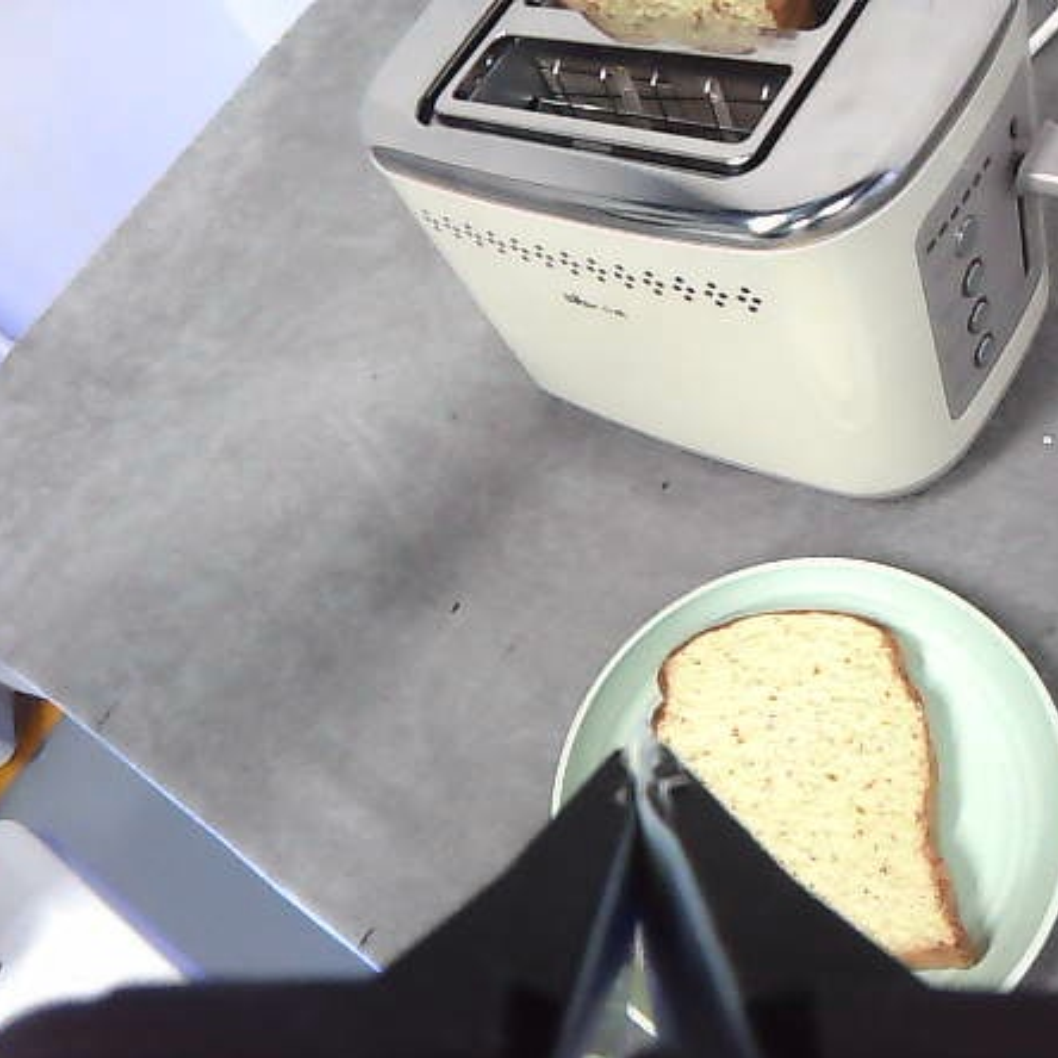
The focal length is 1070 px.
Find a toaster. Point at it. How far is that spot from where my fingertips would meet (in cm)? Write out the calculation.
Where the fingertips would meet: at (642, 776), depth ≈ 13.4 cm
Toaster: at (763, 256), depth ≈ 34.5 cm
Forward = object depth − fingertip depth = 34.5 − 13.4 = 21.1 cm
Right of the fingertips ≈ 3.9 cm
Down from the fingertips ≈ -12.6 cm
Straight-line distance = √(forward² + right² + down²) = √(21.1² + 3.9² + (-12.6)²) = 24.9 cm
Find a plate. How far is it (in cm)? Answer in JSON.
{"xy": [1009, 811], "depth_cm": 39.8}
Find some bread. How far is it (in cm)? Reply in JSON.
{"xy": [792, 708], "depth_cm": 42.8}
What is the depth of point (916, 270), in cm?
36.0
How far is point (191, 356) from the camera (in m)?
0.722
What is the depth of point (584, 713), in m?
0.457
